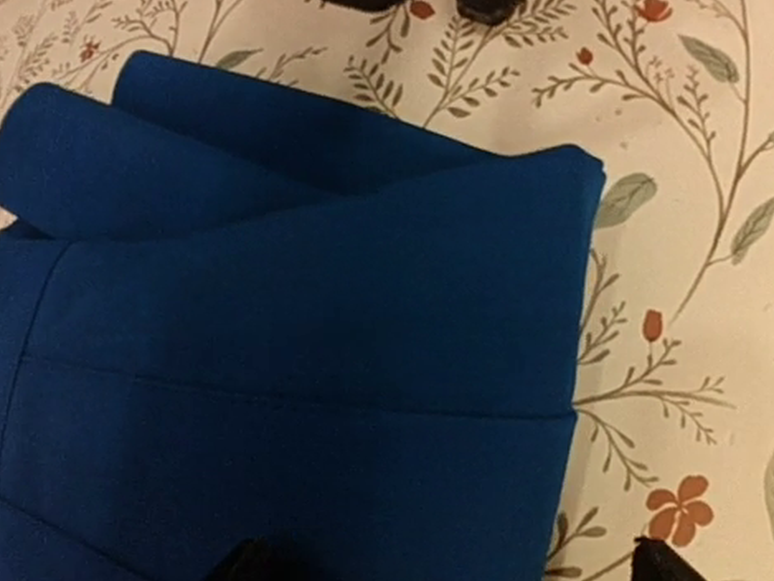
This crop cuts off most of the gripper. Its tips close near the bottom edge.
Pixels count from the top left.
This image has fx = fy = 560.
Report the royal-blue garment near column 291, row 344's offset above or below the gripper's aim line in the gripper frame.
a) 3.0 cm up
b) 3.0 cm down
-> a
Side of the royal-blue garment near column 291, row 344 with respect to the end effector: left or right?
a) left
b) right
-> a
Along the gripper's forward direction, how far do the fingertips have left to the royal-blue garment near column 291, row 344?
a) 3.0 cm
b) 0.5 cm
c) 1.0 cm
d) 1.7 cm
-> a
